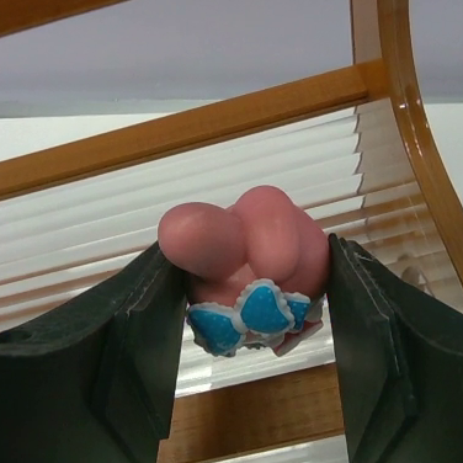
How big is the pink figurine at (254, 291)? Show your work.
Physical size ≈ 3.8 cm
Edges: (234, 203), (267, 346)
Size in pixels = √((267 − 234)² + (346 − 203)²) = 147 px
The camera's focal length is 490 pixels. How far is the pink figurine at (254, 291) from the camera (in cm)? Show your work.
Distance = focal length × physical size / size in pixels = 490 × 3.8 / 147 = 12.7 cm
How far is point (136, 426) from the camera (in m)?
0.088
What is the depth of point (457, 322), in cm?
8.1
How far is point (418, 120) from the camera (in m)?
0.169
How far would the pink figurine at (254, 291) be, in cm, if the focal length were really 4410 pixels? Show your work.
Distance = focal length × physical size / size in pixels = 4410 × 3.8 / 147 = 114.0 cm
